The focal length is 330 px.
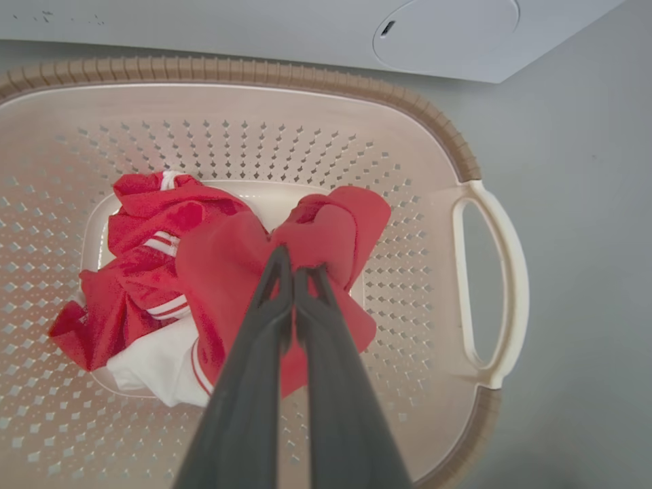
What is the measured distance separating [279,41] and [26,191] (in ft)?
0.752

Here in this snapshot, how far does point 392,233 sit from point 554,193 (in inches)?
9.93

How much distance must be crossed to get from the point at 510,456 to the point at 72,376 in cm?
43.6

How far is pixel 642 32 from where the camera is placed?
0.464 metres

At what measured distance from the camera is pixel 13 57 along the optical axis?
294mm

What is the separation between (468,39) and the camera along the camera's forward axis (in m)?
0.288

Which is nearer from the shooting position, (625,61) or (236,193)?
(236,193)

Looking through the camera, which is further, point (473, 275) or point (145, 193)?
point (473, 275)

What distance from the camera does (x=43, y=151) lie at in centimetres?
19.4

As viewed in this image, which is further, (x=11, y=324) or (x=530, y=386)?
(x=530, y=386)

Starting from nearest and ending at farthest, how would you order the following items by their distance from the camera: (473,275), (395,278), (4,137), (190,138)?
(4,137), (190,138), (395,278), (473,275)

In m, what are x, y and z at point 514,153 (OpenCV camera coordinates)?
(0.222, -0.108, 0.406)

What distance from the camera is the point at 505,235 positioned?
191mm

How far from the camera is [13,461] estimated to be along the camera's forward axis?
0.552ft

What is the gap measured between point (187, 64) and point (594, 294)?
488mm

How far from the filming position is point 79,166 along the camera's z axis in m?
0.225

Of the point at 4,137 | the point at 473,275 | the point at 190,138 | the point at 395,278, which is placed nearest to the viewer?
the point at 4,137

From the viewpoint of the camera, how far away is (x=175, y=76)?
0.178 metres

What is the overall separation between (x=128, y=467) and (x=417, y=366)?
0.206 meters

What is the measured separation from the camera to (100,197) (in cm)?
26.4

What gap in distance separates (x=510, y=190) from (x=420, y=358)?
0.828 ft

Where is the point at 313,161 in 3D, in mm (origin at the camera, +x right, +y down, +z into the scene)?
(-11, -70, 284)

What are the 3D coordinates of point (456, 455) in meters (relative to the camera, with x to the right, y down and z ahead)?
(0.073, 0.119, 0.194)
